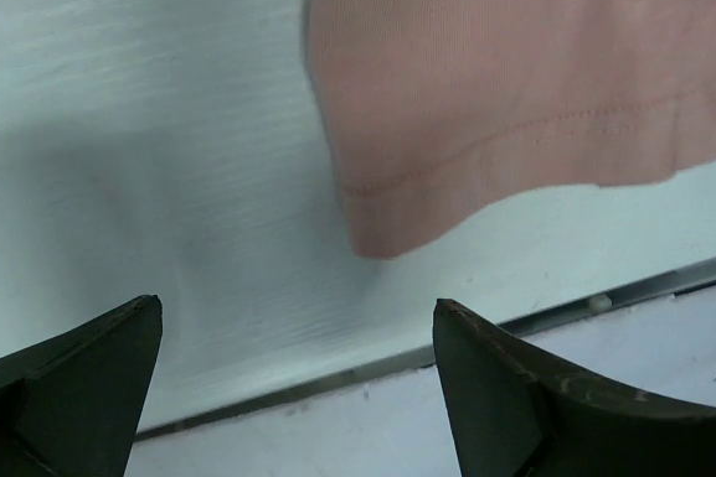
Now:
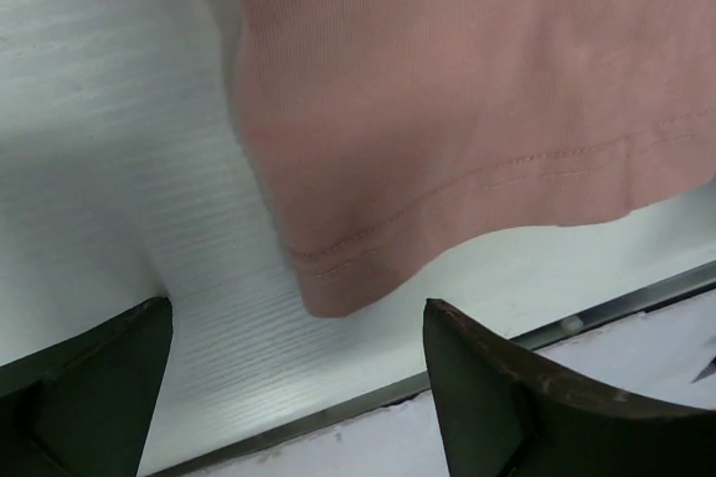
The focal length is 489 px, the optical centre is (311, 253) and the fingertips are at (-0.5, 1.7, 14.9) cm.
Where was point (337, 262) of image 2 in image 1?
[386, 199]
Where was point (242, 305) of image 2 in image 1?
[289, 246]
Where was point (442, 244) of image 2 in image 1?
[488, 196]
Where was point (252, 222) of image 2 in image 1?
[308, 169]
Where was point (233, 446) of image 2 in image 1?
[264, 397]
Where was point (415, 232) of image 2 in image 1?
[463, 179]
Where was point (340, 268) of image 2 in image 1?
[389, 206]
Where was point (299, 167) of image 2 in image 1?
[361, 103]
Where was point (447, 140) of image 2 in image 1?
[501, 90]
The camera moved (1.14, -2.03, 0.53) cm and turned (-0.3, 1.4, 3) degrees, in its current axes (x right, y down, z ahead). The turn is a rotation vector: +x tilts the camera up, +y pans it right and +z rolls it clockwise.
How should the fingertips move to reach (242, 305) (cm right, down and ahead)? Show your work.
In image 1: (289, 246)
Lens distortion: small
Without the rotation = (289, 246) rotated by (0.3, -1.4, -3) degrees = (277, 245)
Disparity in y = 245 - 305 = -60 px
Pixels from centre = 245 - 253 = -8 px
Depth = (focal length * move down - pixels from centre * move ahead) / disparity = (489 * (-2.03) - (-8) * 0.53) / (-60) = (-992.67 - (-4.24)) / (-60) = -988.43 / (-60) = 16.5 cm
Right of the camera = (x - centre x) * depth / focal length = (242 - 311) * 16.5 / 489 = -2.3 cm
Down from the camera = (y - centre y) * depth / focal length = (305 - 253) * 16.5 / 489 = 1.8 cm
From the fingertips = (right, down, depth) - fingertips = (-2.3, 1.8, 16.5) - (-0.5, 1.7, 14.9) = (-1.8, 0.1, 1.6) cm
Between the fingers? maybe
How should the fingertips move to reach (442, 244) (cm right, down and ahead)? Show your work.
In image 1: (488, 196)
Lens distortion: small
Without the rotation = (488, 196) rotated by (0.3, -1.4, -3) degrees = (471, 185)
Disparity in y = 185 - 244 = -59 px
Pixels from centre = 185 - 253 = -68 px
Depth = (focal length * move down - pixels from centre * move ahead) / disparity = (489 * (-2.03) - (-68) * 0.53) / (-59) = (-992.67 - (-36.04)) / (-59) = -956.63 / (-59) = 16.2 cm
Right of the camera = (x - centre x) * depth / focal length = (442 - 311) * 16.2 / 489 = 4.3 cm
Down from the camera = (y - centre y) * depth / focal length = (244 - 253) * 16.2 / 489 = -0.3 cm
From the fingertips = (right, down, depth) - fingertips = (4.3, -0.3, 16.2) - (-0.5, 1.7, 14.9) = (4.8, -2.0, 1.3) cm
Between the fingers? no
